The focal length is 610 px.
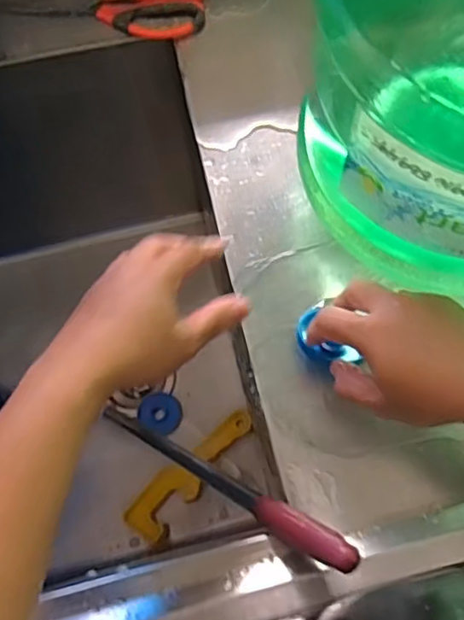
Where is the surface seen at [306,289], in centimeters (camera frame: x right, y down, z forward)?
(6.2, -1.7, 50.3)

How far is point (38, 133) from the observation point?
3.737 ft

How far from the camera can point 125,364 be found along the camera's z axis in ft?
1.21

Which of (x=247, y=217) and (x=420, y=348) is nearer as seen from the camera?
(x=420, y=348)

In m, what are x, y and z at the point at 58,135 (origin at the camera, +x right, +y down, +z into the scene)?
(-0.325, -0.329, 1.163)

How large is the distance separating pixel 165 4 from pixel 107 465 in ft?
1.91

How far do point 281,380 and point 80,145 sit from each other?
2.850ft

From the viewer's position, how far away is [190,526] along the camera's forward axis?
32.68 inches

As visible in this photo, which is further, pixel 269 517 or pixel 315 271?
pixel 315 271

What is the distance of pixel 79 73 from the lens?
1.14 m

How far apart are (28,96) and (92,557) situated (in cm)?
77.7

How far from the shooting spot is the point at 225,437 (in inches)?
32.09

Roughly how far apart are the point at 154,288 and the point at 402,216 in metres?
0.16

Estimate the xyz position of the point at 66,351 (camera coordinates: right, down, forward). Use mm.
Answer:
(-95, 24, 367)

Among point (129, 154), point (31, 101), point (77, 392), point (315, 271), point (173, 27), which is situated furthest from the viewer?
point (129, 154)

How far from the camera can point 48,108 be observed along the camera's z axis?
1.13m

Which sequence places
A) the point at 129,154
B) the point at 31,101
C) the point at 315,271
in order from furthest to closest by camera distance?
the point at 129,154
the point at 31,101
the point at 315,271

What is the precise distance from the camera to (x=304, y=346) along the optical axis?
0.46m

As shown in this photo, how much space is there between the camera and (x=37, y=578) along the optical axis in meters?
0.33

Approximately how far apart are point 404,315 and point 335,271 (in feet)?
0.44

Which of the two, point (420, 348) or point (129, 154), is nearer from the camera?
point (420, 348)

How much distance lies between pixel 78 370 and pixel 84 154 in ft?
3.04

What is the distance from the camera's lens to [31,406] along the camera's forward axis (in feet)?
1.15
